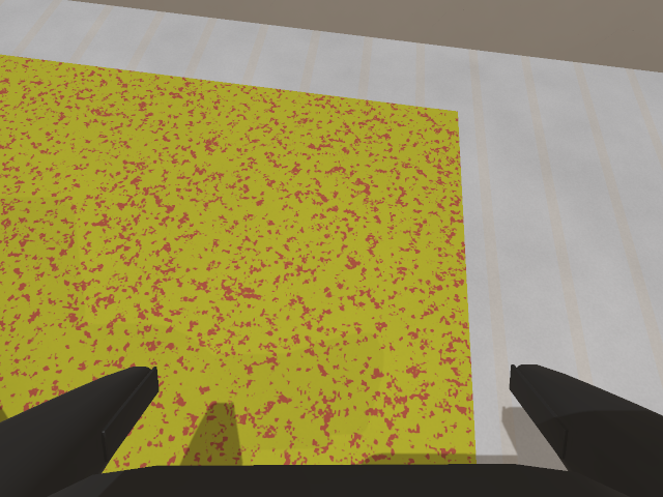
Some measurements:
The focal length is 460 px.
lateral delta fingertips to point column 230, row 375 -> left 3.1 cm
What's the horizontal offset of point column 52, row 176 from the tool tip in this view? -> left 10.7 cm
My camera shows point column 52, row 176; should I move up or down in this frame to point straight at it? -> up
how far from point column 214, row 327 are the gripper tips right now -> 5.9 cm
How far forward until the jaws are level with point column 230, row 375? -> 3.5 cm
